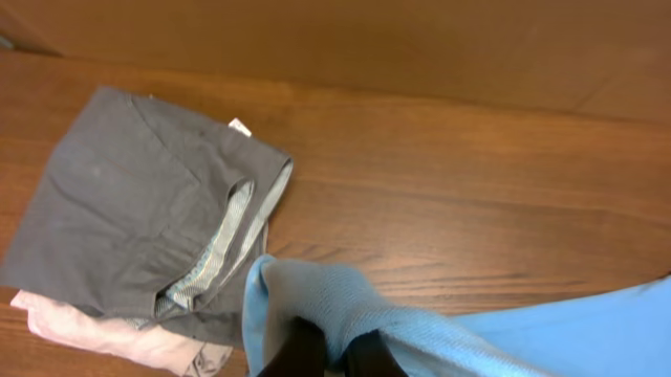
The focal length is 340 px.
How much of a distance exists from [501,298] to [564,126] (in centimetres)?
28.8

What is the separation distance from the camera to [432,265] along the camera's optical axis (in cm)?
43.4

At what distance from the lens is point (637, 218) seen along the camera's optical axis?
0.459 meters

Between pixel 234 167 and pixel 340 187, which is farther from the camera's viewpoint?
pixel 340 187

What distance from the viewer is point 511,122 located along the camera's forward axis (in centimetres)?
51.5

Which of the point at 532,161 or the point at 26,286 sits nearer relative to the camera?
the point at 26,286

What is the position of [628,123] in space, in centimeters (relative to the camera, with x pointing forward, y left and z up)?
(51.7, -44.8, 10.2)

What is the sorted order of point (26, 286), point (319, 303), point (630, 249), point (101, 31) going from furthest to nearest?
point (101, 31) → point (630, 249) → point (26, 286) → point (319, 303)

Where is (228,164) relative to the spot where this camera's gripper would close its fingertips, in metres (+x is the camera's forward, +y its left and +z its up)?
(0.254, 0.110, 0.059)

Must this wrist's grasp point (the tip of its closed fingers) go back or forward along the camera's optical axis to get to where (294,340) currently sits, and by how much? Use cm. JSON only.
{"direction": "back", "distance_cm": 3.0}

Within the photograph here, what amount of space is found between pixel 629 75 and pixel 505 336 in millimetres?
366

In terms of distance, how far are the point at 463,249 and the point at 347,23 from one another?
1.049 feet

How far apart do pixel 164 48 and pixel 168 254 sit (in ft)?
1.055

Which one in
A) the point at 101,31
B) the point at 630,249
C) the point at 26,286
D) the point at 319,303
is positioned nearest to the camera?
the point at 319,303

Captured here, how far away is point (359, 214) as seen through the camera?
458 mm

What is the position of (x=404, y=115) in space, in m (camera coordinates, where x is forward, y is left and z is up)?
(0.518, -0.103, 0.112)

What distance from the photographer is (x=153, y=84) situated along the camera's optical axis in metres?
0.538

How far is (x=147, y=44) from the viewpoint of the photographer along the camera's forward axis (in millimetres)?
496

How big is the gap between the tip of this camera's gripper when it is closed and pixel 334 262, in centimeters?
34.4

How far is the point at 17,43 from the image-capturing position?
0.538 meters

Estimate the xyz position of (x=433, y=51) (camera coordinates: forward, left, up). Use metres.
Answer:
(0.437, -0.125, 0.177)

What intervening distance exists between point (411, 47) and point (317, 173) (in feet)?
0.677

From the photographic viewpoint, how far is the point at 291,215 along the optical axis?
457 mm

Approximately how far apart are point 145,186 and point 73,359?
0.221 m

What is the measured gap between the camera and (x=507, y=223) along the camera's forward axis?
455 mm

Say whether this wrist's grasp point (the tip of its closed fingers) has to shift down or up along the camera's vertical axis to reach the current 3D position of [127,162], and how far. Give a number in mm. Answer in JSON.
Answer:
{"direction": "up", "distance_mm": 63}

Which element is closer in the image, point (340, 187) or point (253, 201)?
point (253, 201)
